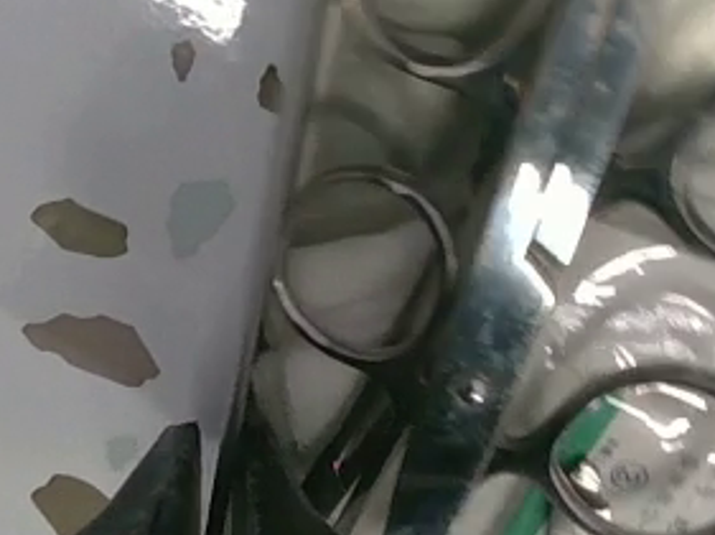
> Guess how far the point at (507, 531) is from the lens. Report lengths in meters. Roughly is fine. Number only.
0.13
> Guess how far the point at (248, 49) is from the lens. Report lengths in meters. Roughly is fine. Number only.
0.12
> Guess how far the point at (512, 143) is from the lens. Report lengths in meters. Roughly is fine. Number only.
0.11
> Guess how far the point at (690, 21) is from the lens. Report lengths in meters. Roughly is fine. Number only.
0.11
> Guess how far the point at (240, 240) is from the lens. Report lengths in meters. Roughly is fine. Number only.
0.14
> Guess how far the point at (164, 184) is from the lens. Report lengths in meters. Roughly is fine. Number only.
0.13
